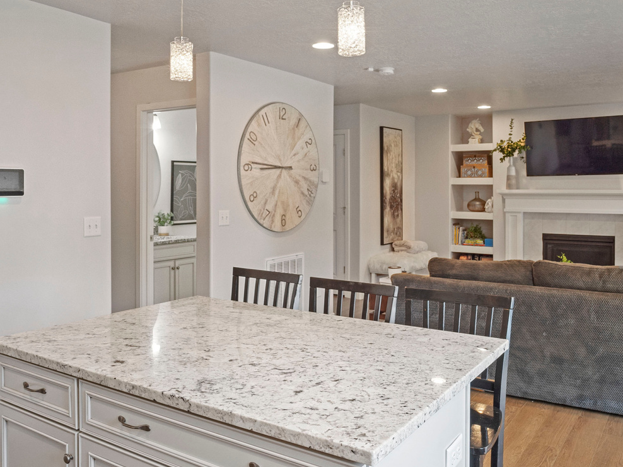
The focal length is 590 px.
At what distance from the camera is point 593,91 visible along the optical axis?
19.5 feet

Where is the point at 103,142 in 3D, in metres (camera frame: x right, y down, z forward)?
(-1.23, -0.55, 3.51)

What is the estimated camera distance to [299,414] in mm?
1294

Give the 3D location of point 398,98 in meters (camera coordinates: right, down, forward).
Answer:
(0.98, -1.52, 6.50)

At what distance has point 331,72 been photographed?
4.98 metres

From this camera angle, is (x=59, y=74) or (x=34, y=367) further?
(x=59, y=74)

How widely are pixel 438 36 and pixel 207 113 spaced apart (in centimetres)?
171

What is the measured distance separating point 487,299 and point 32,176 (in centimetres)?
242

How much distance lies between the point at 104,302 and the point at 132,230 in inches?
59.8

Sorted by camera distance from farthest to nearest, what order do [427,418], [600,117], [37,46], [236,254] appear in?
[600,117] > [236,254] > [37,46] > [427,418]

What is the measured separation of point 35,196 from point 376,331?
83.3 inches

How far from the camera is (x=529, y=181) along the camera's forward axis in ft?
24.4

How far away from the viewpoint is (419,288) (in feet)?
7.06

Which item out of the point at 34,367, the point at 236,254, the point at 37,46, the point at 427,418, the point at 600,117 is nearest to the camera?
the point at 427,418

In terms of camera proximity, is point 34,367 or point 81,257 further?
point 81,257

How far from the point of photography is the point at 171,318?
2.26m

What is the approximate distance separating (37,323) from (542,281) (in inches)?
114

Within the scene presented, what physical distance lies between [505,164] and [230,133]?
450 centimetres

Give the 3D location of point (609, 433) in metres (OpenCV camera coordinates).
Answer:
(1.62, 1.08, 3.24)

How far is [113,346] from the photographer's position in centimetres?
186

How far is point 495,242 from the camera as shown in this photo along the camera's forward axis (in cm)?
769

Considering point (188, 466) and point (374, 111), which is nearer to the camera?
point (188, 466)

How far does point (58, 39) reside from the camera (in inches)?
129
